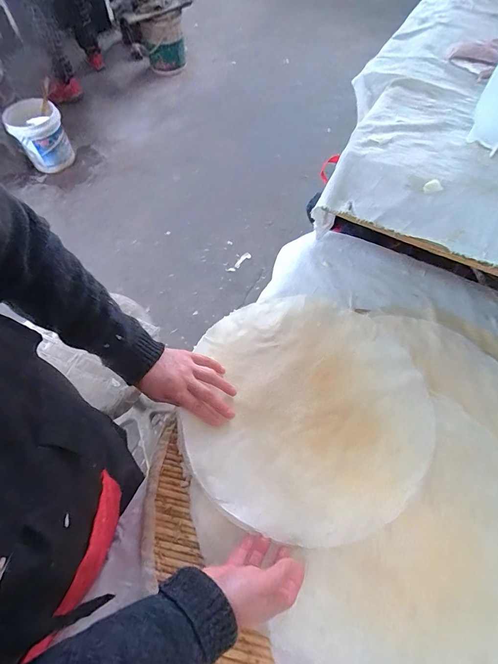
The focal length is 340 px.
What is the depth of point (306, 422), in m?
0.49
